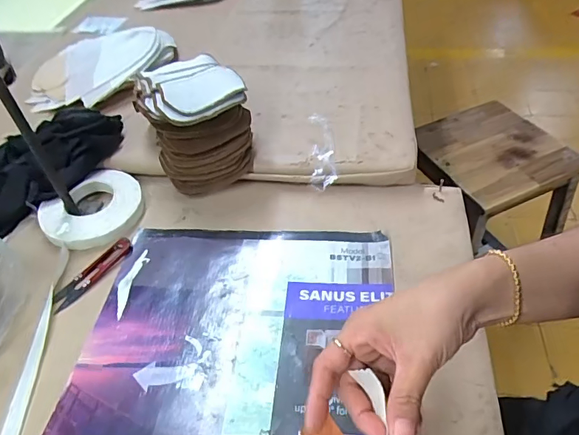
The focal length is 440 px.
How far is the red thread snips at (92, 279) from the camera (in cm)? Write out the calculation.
Endpoints: (55, 306), (130, 242)
Physical size ≈ 10.6 cm
Size in the image = √((130 - 55)² + (306 - 242)²) = 99 px
Distance = focal length × physical size / size in the image = 440 × 10.6 / 99 = 47.1 cm
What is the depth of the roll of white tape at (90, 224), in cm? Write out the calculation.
Endpoints: (48, 239), (140, 187)
Physical size ≈ 12.7 cm
Size in the image = √((140 - 48)² + (239 - 187)²) = 106 px
Distance = focal length × physical size / size in the image = 440 × 12.7 / 106 = 52.7 cm
